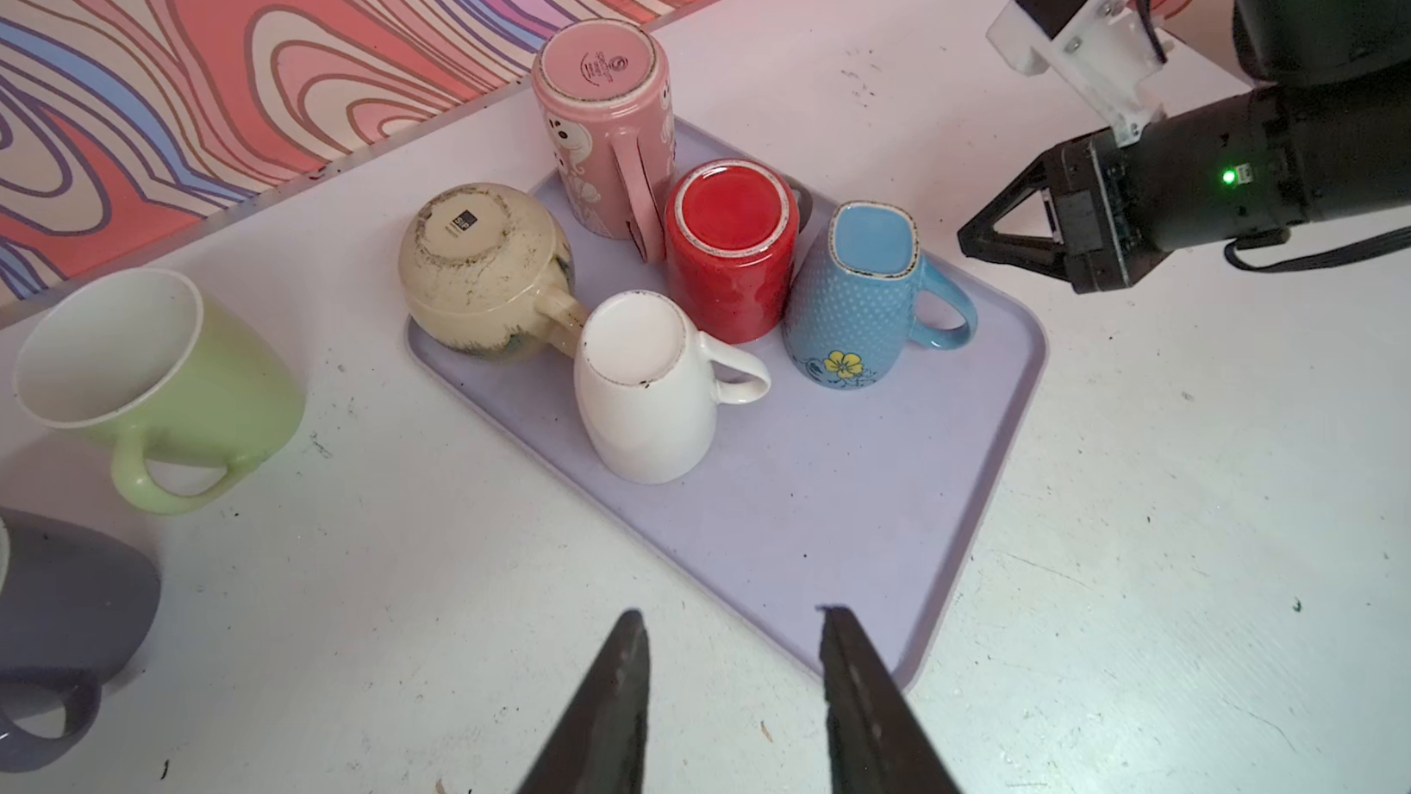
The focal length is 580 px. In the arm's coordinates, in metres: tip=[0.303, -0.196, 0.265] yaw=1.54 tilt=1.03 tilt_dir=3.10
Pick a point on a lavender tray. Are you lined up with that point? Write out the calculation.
Lavender tray: pixel (831, 503)
Spot straight below the gripper: (719, 691)
Error right in the image ≈ 0.067 m
Error up in the image ≈ 0.092 m
Image right, in the arm's axes = (cos(yaw), sin(yaw)) = (cos(1.54), sin(1.54)) = (0.031, 1.000)
Image up, in the arm's axes = (-sin(yaw), cos(yaw)) = (-1.000, 0.031)
Move = error right · image right + error up · image up = 0.067 · (0.031, 1.000) + 0.092 · (-1.000, 0.031) = (-0.090, 0.070) m
Goal = tip + move = (0.303, -0.196) + (-0.090, 0.070) = (0.213, -0.126) m
Length of the move = √((-0.090)² + 0.070²) = 0.114 m
Lined up (within 0.02 m)? 0.114 ≥ 0.02, so no
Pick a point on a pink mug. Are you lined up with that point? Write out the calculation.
Pink mug: pixel (602, 64)
Spot straight below the gripper: (719, 691)
Error right in the image ≈ -0.078 m
Error up in the image ≈ 0.317 m
Image right, in the arm's axes = (cos(yaw), sin(yaw)) = (cos(1.54), sin(1.54)) = (0.031, 1.000)
Image up, in the arm's axes = (-sin(yaw), cos(yaw)) = (-1.000, 0.031)
Move = error right · image right + error up · image up = -0.078 · (0.031, 1.000) + 0.317 · (-1.000, 0.031) = (-0.319, -0.068) m
Goal = tip + move = (0.303, -0.196) + (-0.319, -0.068) = (-0.016, -0.264) m
Length of the move = √((-0.319)² + (-0.068)²) = 0.326 m
Lined up (within 0.02 m)? 0.326 ≥ 0.02, so no
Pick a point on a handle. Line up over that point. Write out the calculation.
Handle: pixel (940, 337)
Spot straight below the gripper: (719, 691)
Error right in the image ≈ 0.150 m
Error up in the image ≈ 0.193 m
Image right, in the arm's axes = (cos(yaw), sin(yaw)) = (cos(1.54), sin(1.54)) = (0.031, 1.000)
Image up, in the arm's axes = (-sin(yaw), cos(yaw)) = (-1.000, 0.031)
Move = error right · image right + error up · image up = 0.150 · (0.031, 1.000) + 0.193 · (-1.000, 0.031) = (-0.188, 0.156) m
Goal = tip + move = (0.303, -0.196) + (-0.188, 0.156) = (0.115, -0.040) m
Length of the move = √((-0.188)² + 0.156²) = 0.244 m
Lined up before the move (within 0.02 m)? 0.244 ≥ 0.02, so no
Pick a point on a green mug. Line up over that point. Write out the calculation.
Green mug: pixel (153, 330)
Spot straight below the gripper: (719, 691)
Error right in the image ≈ -0.307 m
Error up in the image ≈ 0.157 m
Image right, in the arm's axes = (cos(yaw), sin(yaw)) = (cos(1.54), sin(1.54)) = (0.031, 1.000)
Image up, in the arm's axes = (-sin(yaw), cos(yaw)) = (-1.000, 0.031)
Move = error right · image right + error up · image up = -0.307 · (0.031, 1.000) + 0.157 · (-1.000, 0.031) = (-0.167, -0.302) m
Goal = tip + move = (0.303, -0.196) + (-0.167, -0.302) = (0.136, -0.498) m
Length of the move = √((-0.167)² + (-0.302)²) = 0.345 m
Lined up before the move (within 0.02 m)? 0.345 ≥ 0.02, so no
